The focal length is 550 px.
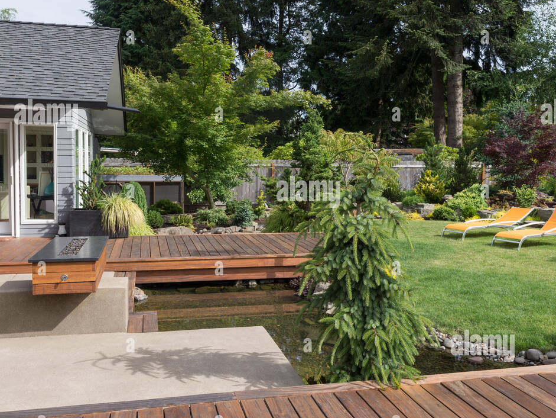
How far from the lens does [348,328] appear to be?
10.8 ft

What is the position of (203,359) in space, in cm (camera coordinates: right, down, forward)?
(-59, 120, 441)

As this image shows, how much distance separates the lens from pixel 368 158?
365 centimetres

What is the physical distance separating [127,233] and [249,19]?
20.5 meters

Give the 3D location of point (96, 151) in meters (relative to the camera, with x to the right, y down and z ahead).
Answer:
(-4.91, -1.56, 15.24)

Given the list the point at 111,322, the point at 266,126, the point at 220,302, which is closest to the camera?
the point at 111,322

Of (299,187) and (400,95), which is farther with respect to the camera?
(400,95)

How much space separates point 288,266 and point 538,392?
5.18 m

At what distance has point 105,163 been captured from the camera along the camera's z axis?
2094 cm

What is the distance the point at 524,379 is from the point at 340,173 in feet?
22.6

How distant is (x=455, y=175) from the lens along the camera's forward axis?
15588 millimetres

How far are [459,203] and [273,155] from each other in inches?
262

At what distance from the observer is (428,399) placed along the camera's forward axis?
10.5 ft

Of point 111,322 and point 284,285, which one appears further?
point 284,285

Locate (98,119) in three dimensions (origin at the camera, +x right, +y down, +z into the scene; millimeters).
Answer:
(-4355, -2173, 13660)

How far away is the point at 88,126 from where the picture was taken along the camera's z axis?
12.4 m

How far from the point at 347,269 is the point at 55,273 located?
278 cm

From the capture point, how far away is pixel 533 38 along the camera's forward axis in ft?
70.3

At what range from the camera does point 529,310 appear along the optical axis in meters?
6.11

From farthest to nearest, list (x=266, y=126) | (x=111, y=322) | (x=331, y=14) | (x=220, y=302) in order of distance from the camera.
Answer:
(x=331, y=14), (x=266, y=126), (x=220, y=302), (x=111, y=322)

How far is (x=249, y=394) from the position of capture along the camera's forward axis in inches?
129

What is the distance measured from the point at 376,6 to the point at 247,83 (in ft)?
31.4

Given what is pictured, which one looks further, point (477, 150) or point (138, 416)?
point (477, 150)
